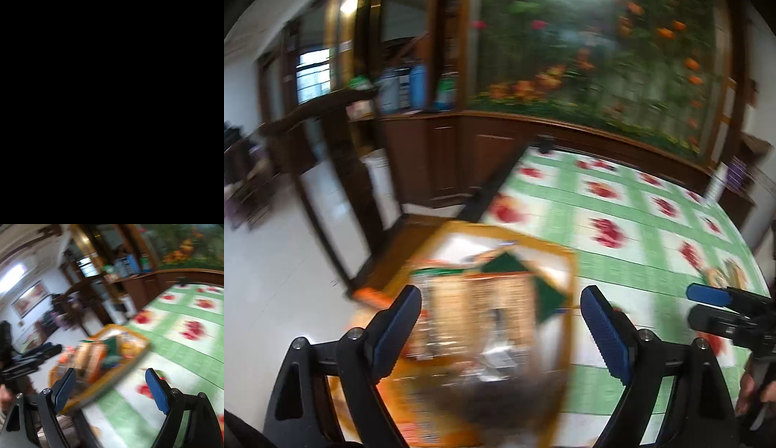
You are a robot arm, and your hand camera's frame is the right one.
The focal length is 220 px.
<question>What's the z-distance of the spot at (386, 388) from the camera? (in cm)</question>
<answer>11.4 centimeters</answer>
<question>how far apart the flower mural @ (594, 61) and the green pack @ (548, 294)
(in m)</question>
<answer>1.415 meters</answer>
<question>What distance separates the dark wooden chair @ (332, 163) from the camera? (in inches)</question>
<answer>17.3 inches</answer>
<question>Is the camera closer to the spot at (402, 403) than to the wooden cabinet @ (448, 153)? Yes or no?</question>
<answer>yes</answer>
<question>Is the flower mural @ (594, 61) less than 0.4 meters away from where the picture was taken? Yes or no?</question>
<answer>no</answer>
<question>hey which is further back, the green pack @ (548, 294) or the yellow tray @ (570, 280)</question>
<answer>the yellow tray</answer>
